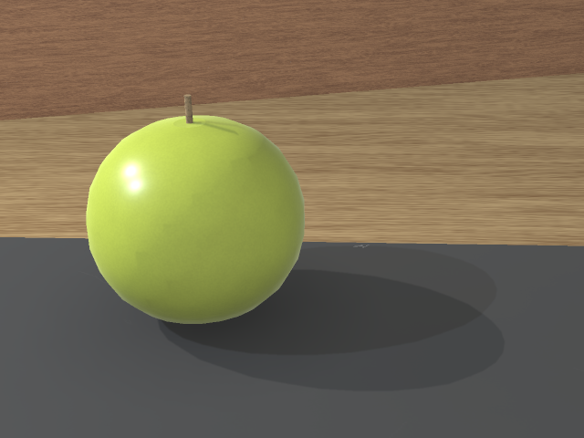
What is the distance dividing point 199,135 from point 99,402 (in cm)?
9.7

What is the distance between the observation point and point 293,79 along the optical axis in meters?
3.611

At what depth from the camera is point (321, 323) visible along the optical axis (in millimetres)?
326

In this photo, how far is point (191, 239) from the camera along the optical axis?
11.25 inches

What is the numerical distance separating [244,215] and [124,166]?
4.6 centimetres

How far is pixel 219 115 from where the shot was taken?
3.414 meters

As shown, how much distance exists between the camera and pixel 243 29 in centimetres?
348.7

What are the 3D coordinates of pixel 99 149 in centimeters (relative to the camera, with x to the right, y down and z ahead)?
(-69.1, -25.0, 306.8)

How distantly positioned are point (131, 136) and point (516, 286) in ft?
0.539

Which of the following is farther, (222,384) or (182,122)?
(182,122)

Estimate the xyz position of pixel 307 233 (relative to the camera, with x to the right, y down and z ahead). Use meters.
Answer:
(0.044, 0.039, 2.354)

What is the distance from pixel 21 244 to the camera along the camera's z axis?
40.0 centimetres

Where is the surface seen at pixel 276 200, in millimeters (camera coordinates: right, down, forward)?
(-5, -7, 300)

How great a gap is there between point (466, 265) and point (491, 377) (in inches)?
3.30

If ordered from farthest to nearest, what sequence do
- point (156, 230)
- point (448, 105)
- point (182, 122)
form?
point (448, 105)
point (182, 122)
point (156, 230)

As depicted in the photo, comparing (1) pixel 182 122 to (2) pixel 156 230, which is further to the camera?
(1) pixel 182 122

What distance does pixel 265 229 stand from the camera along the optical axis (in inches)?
11.65

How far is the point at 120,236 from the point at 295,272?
0.096 m

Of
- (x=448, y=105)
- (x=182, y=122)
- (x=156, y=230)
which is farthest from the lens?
(x=448, y=105)

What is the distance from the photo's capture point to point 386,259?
1.229 ft

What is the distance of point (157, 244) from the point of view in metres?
0.287

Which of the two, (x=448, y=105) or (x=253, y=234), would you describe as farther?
(x=448, y=105)

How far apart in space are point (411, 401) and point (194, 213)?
94mm
